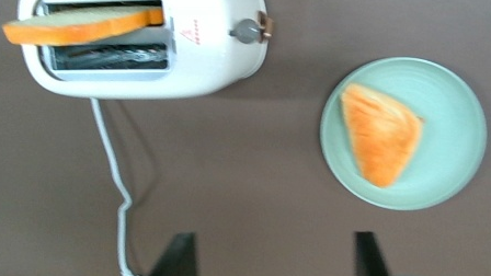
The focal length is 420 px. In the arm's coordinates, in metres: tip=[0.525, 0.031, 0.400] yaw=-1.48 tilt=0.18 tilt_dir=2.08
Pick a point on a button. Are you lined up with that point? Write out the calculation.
Button: at (244, 31)
Spot straight below the gripper: (348, 75)
Error right in the image ≈ -0.092 m
Error up in the image ≈ 0.064 m
Image right, in the arm's axes = (cos(yaw), sin(yaw)) = (cos(-1.48), sin(-1.48)) = (0.091, -0.996)
Image up, in the arm's axes = (-sin(yaw), cos(yaw)) = (0.996, 0.091)
Move = error right × image right + error up × image up = -0.092 × (0.091, -0.996) + 0.064 × (0.996, 0.091) = (0.055, 0.097) m
Target = tip + move = (0.525, 0.031) + (0.055, 0.097) = (0.580, 0.128) m
Distance to move = √(0.055² + 0.097²) = 0.112 m
Lined up (within 0.02 m)? 0.112 ≥ 0.02, so no
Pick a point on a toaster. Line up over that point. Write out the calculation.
Toaster: at (147, 34)
Spot straight below the gripper: (348, 75)
Error right in the image ≈ -0.186 m
Error up in the image ≈ 0.062 m
Image right, in the arm's axes = (cos(yaw), sin(yaw)) = (cos(-1.48), sin(-1.48)) = (0.091, -0.996)
Image up, in the arm's axes = (-sin(yaw), cos(yaw)) = (0.996, 0.091)
Move = error right × image right + error up × image up = -0.186 × (0.091, -0.996) + 0.062 × (0.996, 0.091) = (0.045, 0.191) m
Target = tip + move = (0.525, 0.031) + (0.045, 0.191) = (0.570, 0.222) m
Distance to move = √(0.045² + 0.191²) = 0.196 m
Lined up already (within 0.02 m)? 0.196 ≥ 0.02, so no
